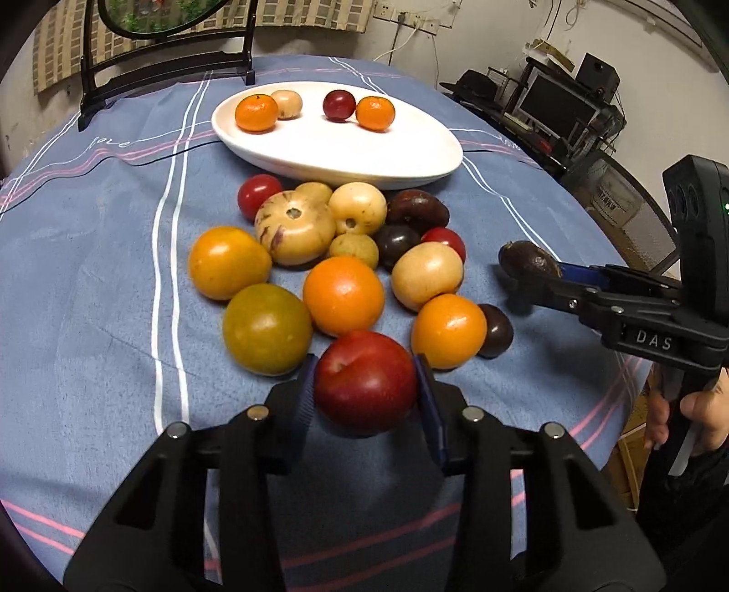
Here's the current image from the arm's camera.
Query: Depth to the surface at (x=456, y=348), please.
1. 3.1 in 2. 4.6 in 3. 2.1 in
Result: 2.
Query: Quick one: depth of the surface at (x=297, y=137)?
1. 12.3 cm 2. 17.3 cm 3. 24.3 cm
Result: 3.
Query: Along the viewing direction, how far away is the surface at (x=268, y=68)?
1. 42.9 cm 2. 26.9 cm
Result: 1.
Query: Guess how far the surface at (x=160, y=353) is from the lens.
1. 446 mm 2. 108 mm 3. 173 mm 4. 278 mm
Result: 2.
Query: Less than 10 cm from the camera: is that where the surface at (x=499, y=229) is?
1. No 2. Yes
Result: 1.
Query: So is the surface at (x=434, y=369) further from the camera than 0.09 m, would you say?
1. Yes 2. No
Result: 1.
